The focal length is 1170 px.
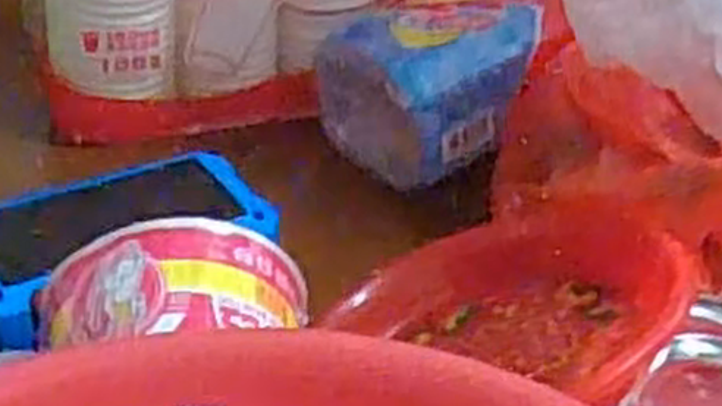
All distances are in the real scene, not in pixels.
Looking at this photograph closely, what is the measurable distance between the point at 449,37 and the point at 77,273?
25.4 cm

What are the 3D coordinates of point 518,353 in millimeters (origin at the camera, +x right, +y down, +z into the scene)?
(63, 61, 470)

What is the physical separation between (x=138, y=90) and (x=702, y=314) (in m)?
0.322

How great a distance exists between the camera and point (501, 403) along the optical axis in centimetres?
36.2

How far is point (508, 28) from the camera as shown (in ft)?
2.020

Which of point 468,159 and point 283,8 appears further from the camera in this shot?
point 283,8

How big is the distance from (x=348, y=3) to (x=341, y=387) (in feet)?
1.192

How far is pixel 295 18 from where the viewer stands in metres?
0.689

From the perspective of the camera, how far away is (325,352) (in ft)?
1.224

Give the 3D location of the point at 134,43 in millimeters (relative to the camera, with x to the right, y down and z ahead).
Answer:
(-120, -85, 625)

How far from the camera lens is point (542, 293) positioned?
1.650 ft

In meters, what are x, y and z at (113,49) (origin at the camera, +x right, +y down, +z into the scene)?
(-0.130, -0.081, 0.622)

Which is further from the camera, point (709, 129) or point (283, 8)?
point (283, 8)

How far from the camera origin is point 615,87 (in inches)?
20.93

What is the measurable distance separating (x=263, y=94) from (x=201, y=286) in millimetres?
257

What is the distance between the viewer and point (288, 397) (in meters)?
0.367

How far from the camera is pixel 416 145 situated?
23.12 inches

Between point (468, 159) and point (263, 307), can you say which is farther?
point (468, 159)

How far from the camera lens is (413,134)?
1.920 ft

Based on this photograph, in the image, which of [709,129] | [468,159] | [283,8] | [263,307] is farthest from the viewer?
[283,8]

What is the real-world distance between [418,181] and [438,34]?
7.7cm

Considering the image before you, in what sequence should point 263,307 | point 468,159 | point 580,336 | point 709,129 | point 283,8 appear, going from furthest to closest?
point 283,8 > point 468,159 > point 709,129 > point 580,336 > point 263,307

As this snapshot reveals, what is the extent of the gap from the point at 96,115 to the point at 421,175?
0.181m
